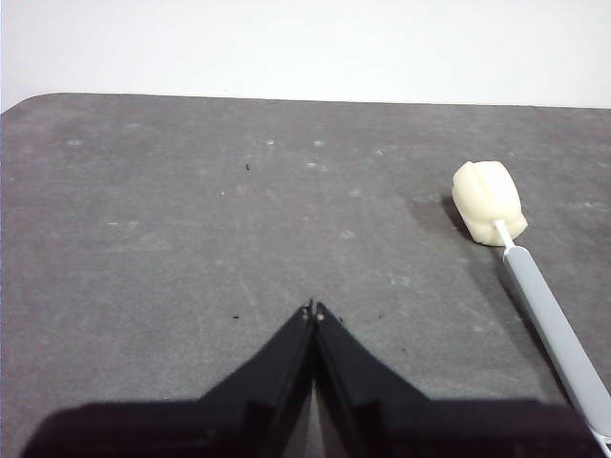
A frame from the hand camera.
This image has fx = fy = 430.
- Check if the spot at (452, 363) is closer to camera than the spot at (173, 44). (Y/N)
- Y
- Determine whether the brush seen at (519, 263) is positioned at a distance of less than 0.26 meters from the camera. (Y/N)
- N
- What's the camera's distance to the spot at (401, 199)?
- Approx. 0.451 meters
